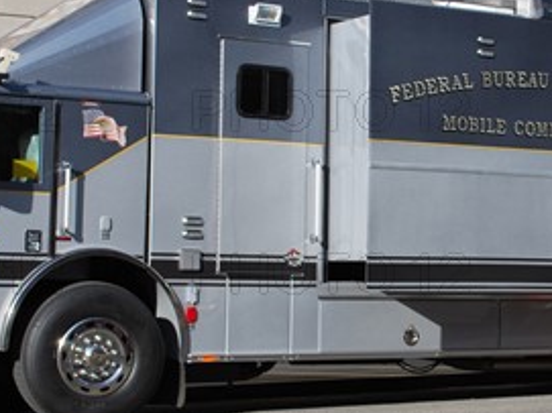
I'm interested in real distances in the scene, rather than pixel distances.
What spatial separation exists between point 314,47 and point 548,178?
2.41 metres

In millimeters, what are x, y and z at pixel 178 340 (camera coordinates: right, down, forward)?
(-763, 1054, 11751)

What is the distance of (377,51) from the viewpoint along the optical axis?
12158mm

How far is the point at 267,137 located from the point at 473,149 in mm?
1810

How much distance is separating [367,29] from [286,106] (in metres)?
0.93

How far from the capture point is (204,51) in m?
11.9

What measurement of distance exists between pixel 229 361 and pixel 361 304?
1.25 metres

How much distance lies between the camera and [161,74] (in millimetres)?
11713

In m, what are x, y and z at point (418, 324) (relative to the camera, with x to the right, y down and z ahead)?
(1.22, 1.01, 12.68)

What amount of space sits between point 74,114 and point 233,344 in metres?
2.21

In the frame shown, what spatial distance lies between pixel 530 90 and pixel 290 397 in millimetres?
3729

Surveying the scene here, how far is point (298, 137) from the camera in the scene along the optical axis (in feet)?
40.3

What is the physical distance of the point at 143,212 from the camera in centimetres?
1168

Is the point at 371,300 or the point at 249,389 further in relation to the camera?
the point at 249,389

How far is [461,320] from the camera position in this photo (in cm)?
1290

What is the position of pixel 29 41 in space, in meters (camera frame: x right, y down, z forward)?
(-1.91, -1.28, 11.70)

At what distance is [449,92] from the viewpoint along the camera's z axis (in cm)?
1246

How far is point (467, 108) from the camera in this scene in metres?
12.6

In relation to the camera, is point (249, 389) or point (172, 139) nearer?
point (172, 139)

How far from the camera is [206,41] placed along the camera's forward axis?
469 inches
